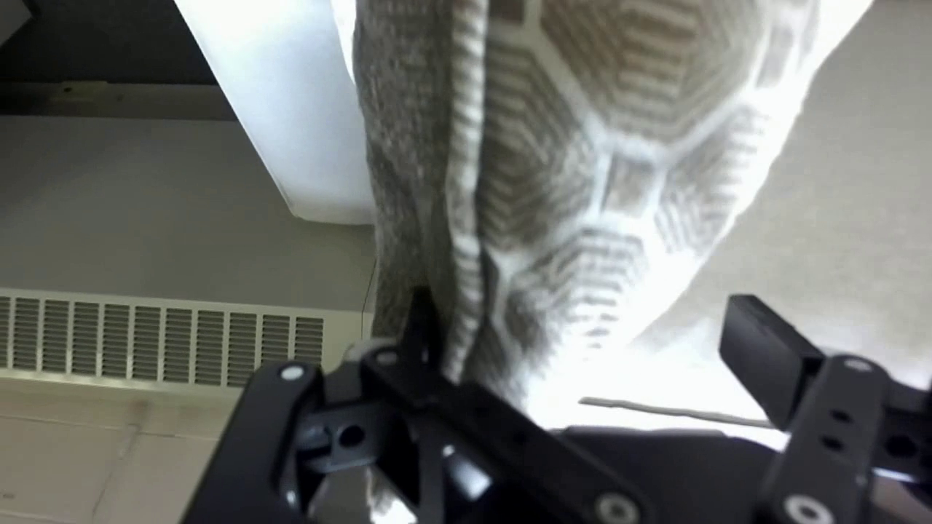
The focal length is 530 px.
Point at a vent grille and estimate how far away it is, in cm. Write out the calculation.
Location: (131, 340)
Edge pixels: (157, 381), (163, 301)
Apparent span = √((163 − 157)² + (381 − 301)²) = 80 px
Physical span ≈ 13.2 cm
Depth = focal length × physical span ÷ apparent span = 530 × 13.2 ÷ 80 = 87.5 cm
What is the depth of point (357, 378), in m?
0.115
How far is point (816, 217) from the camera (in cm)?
45.0
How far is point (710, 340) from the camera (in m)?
0.522
